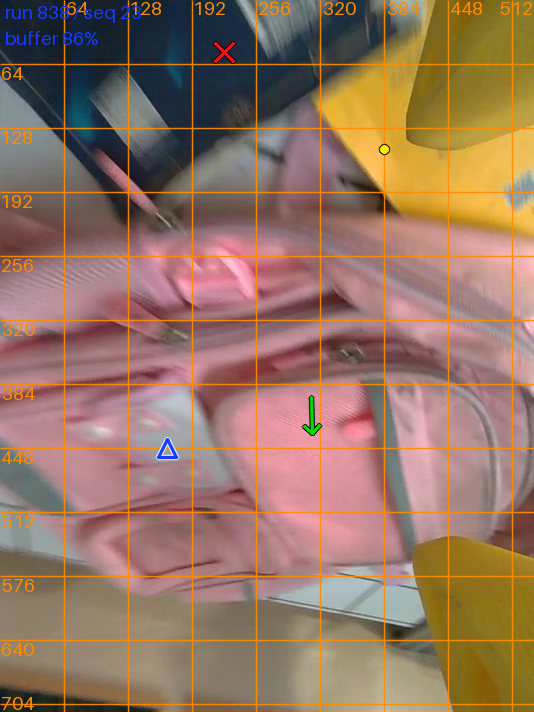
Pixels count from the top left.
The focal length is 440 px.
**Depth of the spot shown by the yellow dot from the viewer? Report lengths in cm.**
18.7 centimetres.

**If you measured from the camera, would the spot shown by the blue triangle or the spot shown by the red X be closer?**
The spot shown by the red X.

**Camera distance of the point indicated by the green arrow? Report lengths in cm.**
24.3 centimetres.

